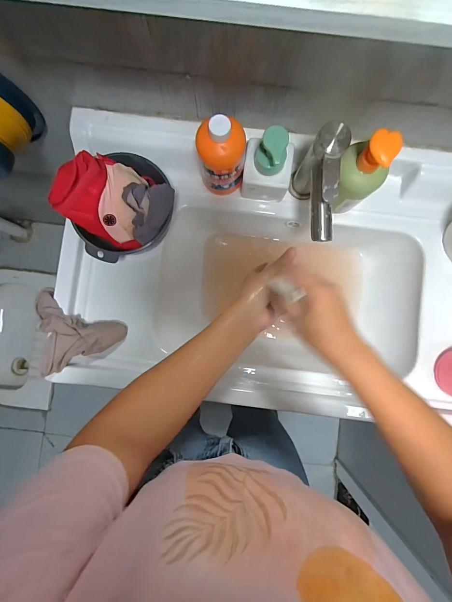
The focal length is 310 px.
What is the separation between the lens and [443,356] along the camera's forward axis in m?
0.53

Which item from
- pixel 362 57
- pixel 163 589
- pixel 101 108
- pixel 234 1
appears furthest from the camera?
pixel 101 108

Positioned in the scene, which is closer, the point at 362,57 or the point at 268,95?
the point at 362,57

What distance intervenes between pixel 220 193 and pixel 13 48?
0.35 m

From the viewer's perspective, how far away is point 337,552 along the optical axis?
0.21 meters

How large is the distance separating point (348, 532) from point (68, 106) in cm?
67.3

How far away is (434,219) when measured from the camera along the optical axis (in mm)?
559

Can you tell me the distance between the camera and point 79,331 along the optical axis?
0.51 m

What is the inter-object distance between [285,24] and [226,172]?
24.6cm

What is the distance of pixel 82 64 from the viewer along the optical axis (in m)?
0.45

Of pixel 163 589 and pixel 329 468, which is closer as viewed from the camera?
pixel 163 589

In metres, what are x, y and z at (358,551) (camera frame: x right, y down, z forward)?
(0.089, 0.169, 0.211)

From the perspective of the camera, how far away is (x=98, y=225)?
0.50 m

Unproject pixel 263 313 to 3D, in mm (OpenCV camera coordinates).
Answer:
(47, 16, 389)

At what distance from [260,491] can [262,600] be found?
75mm

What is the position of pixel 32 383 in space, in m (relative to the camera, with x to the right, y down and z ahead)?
(-0.809, 0.345, 1.304)

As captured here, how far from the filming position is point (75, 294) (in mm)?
549

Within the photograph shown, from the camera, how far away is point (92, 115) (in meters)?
0.51

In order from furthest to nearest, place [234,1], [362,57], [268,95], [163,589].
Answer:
[268,95]
[362,57]
[234,1]
[163,589]

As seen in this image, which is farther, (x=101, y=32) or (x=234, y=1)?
(x=101, y=32)

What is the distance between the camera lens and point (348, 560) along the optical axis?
7.93 inches

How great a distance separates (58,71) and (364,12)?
459 millimetres

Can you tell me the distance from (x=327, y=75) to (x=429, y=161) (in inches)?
9.34
